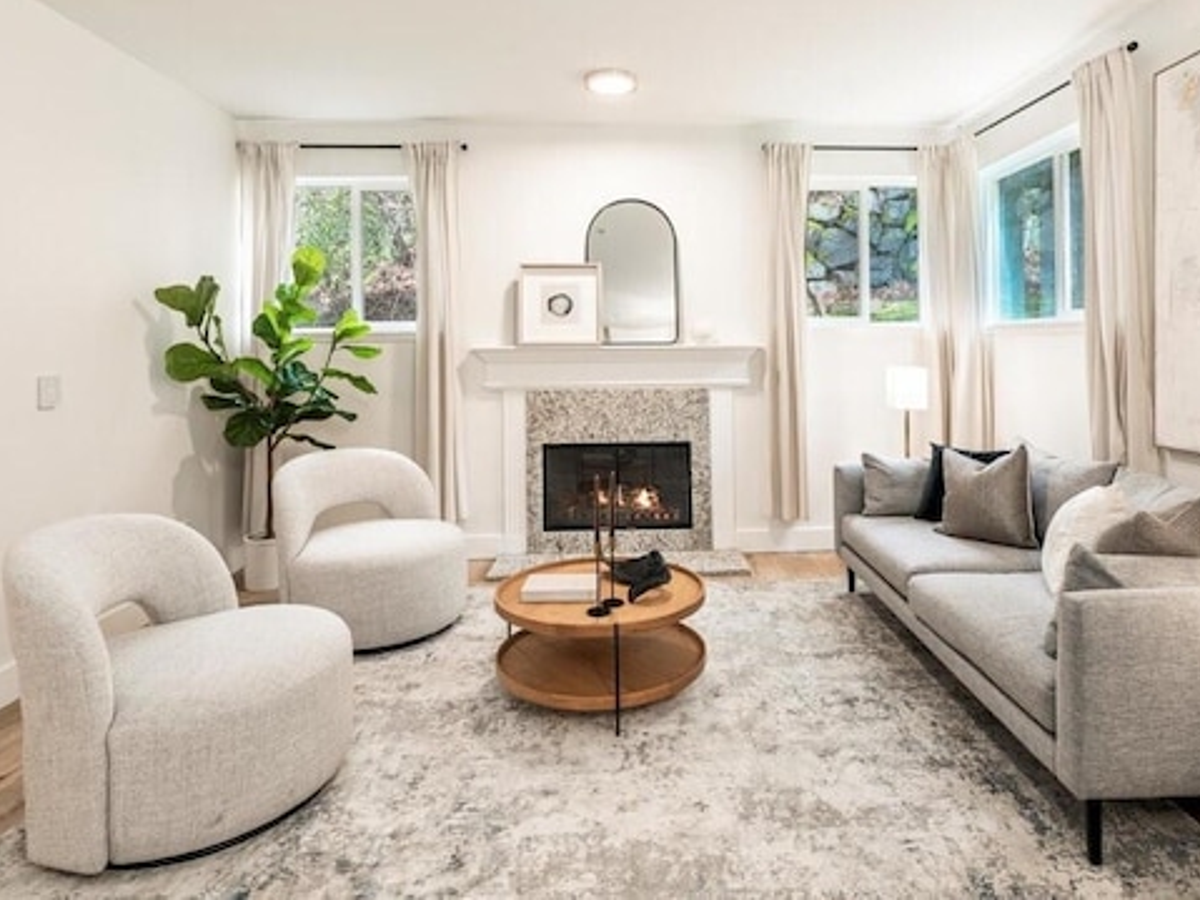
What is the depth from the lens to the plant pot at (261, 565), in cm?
410.5
